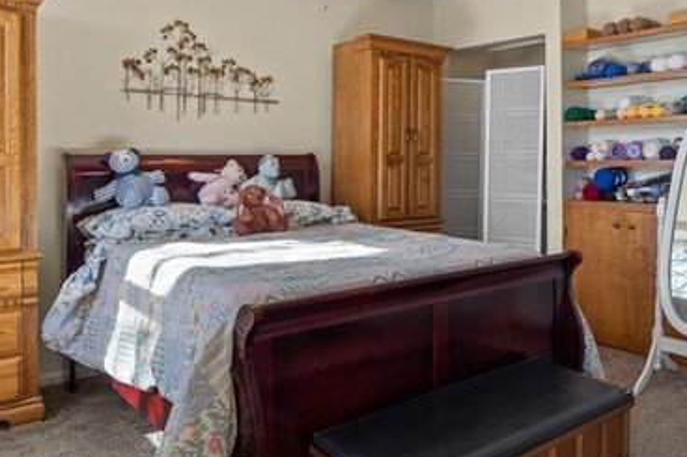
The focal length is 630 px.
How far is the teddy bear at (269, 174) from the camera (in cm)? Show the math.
Edges: (244, 181), (296, 197)
Real size: about 38.1 cm
Apparent size = sqrt((296 - 244)^2 + (197 - 181)^2) = 54 px
Distance from the camera = focal length * real size / apparent size = 630 * 38.1 / 54 = 444.5 cm
